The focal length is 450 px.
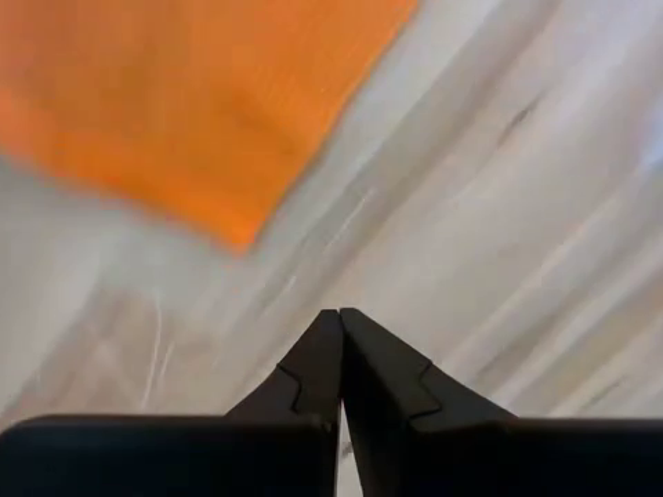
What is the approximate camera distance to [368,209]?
0.15 m

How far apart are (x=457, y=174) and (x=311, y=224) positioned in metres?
0.05

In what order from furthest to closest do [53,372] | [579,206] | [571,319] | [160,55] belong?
[571,319], [579,206], [53,372], [160,55]

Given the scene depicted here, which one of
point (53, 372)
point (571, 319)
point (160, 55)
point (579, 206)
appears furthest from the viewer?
point (571, 319)

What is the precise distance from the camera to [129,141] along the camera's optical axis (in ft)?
0.37

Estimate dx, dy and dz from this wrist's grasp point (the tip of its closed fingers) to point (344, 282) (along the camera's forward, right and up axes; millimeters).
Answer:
(49, 2, 8)

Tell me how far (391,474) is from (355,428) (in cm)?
2.1

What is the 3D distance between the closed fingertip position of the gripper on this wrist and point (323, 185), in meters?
0.05

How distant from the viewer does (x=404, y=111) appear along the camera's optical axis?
0.14 meters

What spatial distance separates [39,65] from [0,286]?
6.2 cm

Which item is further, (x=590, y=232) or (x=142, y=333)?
(x=590, y=232)

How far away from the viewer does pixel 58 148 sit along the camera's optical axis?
10.9 centimetres

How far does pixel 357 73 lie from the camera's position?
127 mm

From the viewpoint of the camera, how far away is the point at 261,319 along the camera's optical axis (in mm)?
154

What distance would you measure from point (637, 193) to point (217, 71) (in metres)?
0.17

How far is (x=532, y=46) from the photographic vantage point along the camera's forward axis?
0.14m

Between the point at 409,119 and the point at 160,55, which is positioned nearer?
the point at 160,55

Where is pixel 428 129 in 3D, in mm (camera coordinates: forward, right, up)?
(142, 30, 37)

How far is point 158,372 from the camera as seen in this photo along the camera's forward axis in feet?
0.49

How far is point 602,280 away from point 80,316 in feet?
0.69

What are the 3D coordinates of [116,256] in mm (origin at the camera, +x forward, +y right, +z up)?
(126, -63, -2)

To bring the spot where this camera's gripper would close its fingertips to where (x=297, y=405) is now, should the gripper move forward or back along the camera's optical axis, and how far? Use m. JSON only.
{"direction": "back", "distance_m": 0.050}

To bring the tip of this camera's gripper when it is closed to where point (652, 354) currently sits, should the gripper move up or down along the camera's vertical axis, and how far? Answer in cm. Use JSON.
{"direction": "down", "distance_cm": 3.7}

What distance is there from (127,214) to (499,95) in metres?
0.12

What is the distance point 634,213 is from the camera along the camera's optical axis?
193mm

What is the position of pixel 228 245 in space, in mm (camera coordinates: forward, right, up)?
(137, -32, 1)

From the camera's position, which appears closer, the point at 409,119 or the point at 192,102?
the point at 192,102
